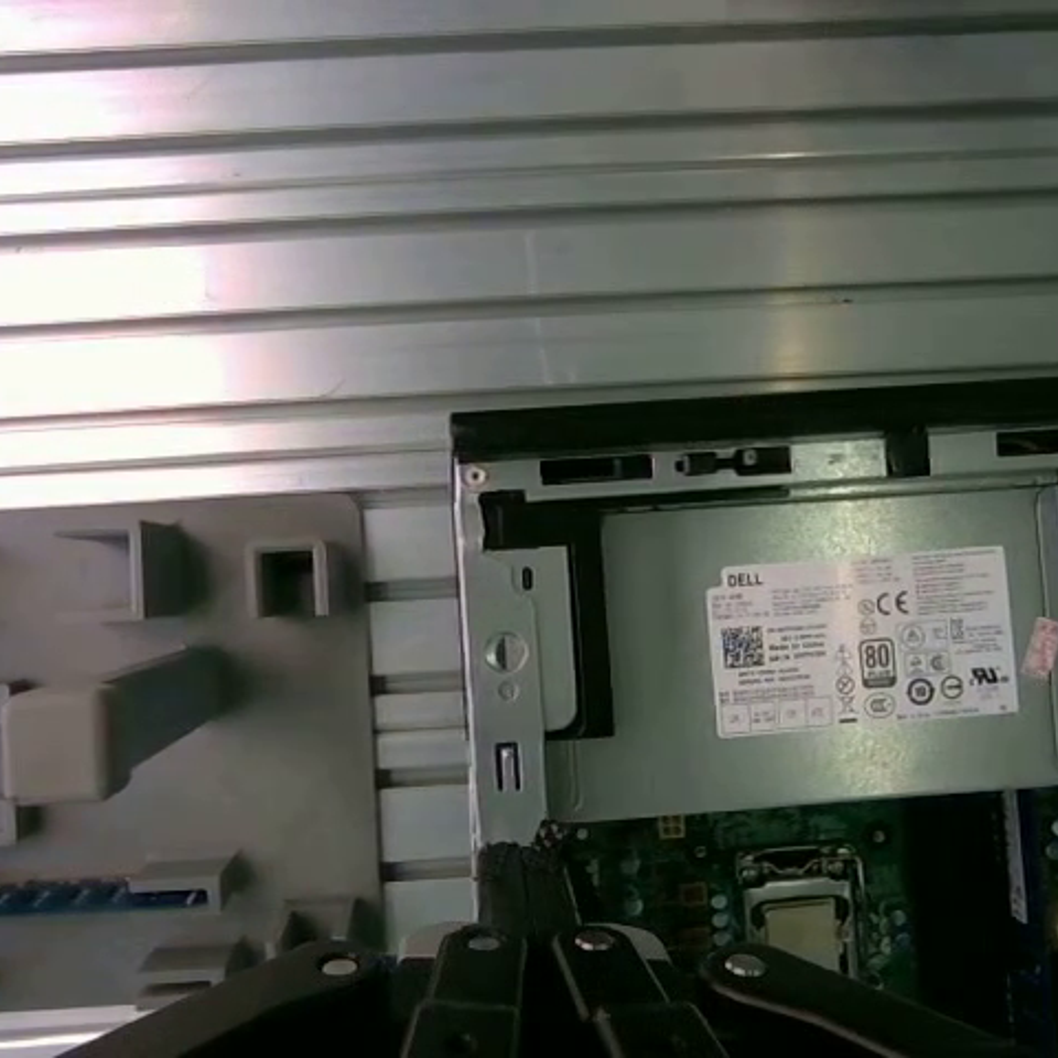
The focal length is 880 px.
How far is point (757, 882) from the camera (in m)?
0.352
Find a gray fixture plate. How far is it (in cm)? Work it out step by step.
Location: (272, 783)
Edge pixels: (99, 508), (123, 1003)
Size in the image = sqrt((123 - 99)^2 + (1003 - 508)^2) = 496 px
Actual size: about 20.7 cm
Distance from the camera = focal length * actual size / size in the image = 880 * 20.7 / 496 = 36.7 cm
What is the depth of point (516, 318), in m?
0.378
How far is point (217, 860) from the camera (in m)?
0.359
